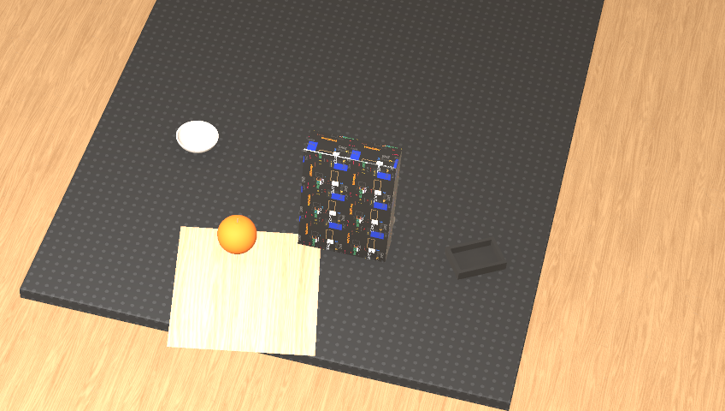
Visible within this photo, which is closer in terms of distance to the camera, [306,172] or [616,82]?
[306,172]

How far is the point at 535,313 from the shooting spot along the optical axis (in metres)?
4.767

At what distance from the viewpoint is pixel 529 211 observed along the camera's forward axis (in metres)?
4.047

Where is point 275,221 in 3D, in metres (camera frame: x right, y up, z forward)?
(-0.177, -0.032, 3.978)

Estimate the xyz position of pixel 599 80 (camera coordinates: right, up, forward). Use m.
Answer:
(0.650, 0.341, 5.342)

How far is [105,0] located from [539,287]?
1.511 meters

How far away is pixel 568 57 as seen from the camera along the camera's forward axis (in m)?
4.370

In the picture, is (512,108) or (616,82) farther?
(616,82)

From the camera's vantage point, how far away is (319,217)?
3869mm

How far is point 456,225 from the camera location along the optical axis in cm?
400.5

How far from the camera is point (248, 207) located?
399.9 centimetres

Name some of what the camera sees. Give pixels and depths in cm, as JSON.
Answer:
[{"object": "bowl", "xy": [197, 136], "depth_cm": 411.9}]

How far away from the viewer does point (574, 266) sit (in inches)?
192.09

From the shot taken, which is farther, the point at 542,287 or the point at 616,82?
the point at 616,82

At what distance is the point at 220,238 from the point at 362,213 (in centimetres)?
29.0

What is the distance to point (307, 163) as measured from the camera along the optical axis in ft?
12.348

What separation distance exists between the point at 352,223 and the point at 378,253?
0.302 feet

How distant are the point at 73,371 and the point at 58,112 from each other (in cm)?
85.5
